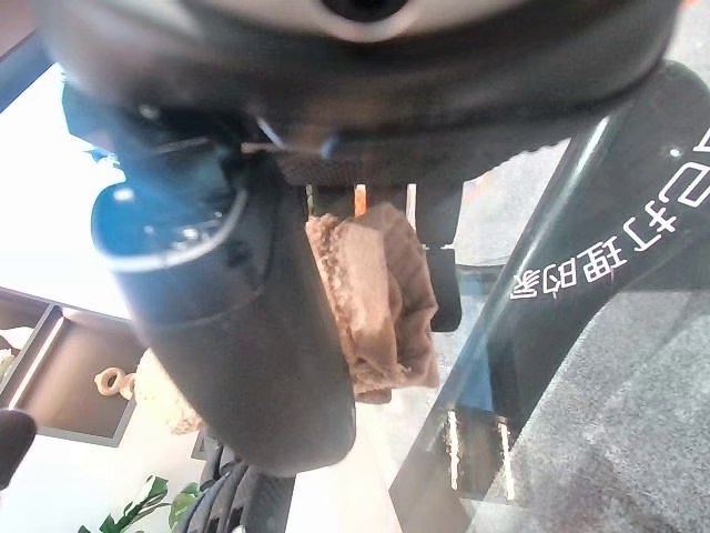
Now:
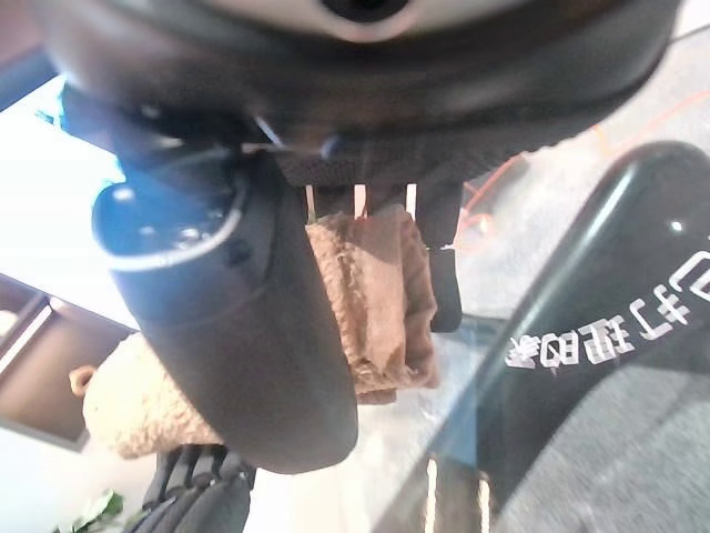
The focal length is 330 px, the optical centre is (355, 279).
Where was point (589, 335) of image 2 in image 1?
[586, 257]
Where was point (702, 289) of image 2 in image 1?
[687, 196]
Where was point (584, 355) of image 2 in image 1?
[582, 277]
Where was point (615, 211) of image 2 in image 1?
[603, 137]
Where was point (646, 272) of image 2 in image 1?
[636, 191]
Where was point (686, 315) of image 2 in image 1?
[673, 223]
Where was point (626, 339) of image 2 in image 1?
[619, 254]
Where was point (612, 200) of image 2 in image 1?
[601, 126]
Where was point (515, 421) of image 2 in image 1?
[524, 351]
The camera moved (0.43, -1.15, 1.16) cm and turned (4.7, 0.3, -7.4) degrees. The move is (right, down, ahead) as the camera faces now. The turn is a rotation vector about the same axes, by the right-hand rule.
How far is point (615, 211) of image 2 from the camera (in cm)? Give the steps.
In image 1: (603, 137)
Lens distortion: small
With the camera's turn undone = (603, 137) rotated by (-4.7, -0.3, 7.4) degrees = (608, 200)
Disparity in y = 200 - 211 = -11 px
Pixels from centre = 200 - 279 = -79 px
Depth = (focal length * move down - pixels from centre * move ahead) / disparity = (330 * (-1.15) - (-79) * 1.16) / (-11) = (-379.5 - (-91.64)) / (-11) = -287.86 / (-11) = 26.2 cm
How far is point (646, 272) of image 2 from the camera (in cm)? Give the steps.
In image 1: (636, 191)
Lens distortion: small
With the camera's turn undone = (636, 191) rotated by (-4.7, -0.3, 7.4) degrees = (636, 256)
Disparity in y = 256 - 272 = -16 px
Pixels from centre = 256 - 279 = -23 px
Depth = (focal length * move down - pixels from centre * move ahead) / disparity = (330 * (-1.15) - (-23) * 1.16) / (-16) = (-379.5 - (-26.68)) / (-16) = -352.82 / (-16) = 22.1 cm
